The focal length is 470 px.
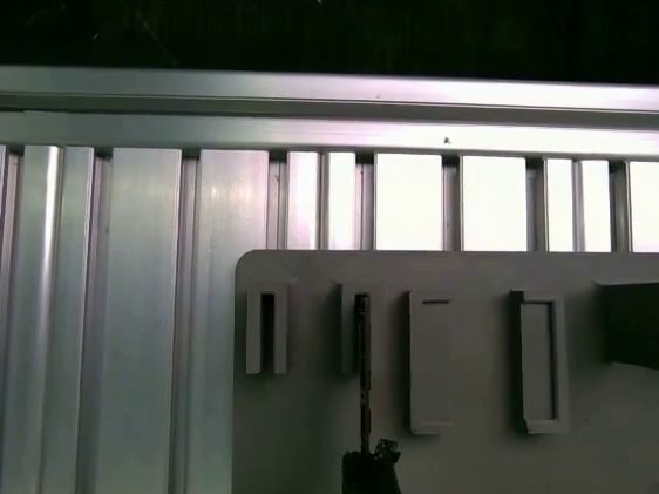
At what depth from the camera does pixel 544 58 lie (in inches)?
41.37

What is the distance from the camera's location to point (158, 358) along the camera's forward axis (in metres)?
0.20

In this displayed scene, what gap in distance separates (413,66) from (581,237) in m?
0.92

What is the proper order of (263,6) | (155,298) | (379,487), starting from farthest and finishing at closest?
1. (263,6)
2. (155,298)
3. (379,487)

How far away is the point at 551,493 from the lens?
0.635 ft

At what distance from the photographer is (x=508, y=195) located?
0.21 metres

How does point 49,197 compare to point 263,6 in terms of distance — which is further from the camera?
point 263,6

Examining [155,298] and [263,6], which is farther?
[263,6]

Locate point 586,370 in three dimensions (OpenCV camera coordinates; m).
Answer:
(0.112, 0.054, 0.200)

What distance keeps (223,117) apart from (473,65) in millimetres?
972

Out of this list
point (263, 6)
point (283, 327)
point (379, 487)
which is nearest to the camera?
point (379, 487)

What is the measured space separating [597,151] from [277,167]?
14.9 centimetres

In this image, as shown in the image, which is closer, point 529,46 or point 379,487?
point 379,487

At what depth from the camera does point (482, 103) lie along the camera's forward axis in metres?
0.21

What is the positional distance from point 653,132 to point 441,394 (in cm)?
15.9

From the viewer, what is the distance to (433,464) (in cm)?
19.3

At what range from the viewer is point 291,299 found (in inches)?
7.68

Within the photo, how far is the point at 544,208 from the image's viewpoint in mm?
213

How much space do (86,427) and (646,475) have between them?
243 millimetres

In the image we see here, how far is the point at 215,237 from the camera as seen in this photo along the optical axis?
0.20m

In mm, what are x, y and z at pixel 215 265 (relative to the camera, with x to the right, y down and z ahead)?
(-50, 8, 203)

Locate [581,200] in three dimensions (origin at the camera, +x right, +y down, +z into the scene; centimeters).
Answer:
(11.6, -2.2, 21.4)

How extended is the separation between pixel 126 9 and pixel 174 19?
107 millimetres
